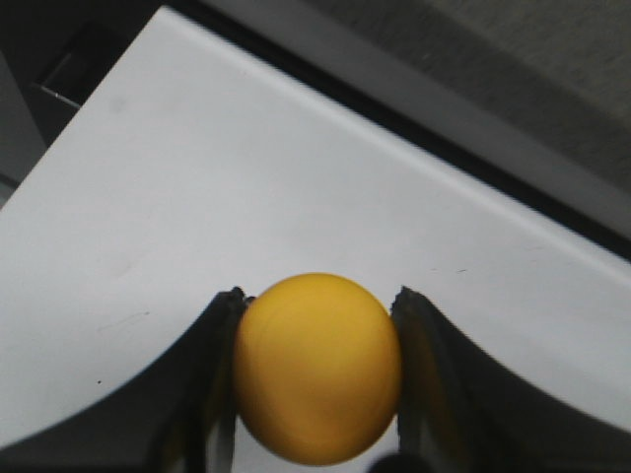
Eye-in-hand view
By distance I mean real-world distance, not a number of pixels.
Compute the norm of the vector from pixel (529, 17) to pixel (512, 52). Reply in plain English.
approx 30 mm
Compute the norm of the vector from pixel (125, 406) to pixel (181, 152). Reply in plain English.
approx 234 mm
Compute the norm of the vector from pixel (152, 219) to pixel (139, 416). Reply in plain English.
approx 216 mm
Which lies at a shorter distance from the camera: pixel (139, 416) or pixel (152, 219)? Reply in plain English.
Pixel (139, 416).
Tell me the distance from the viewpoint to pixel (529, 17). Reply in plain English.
About 261 mm.
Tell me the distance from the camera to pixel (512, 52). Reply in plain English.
About 248 mm.
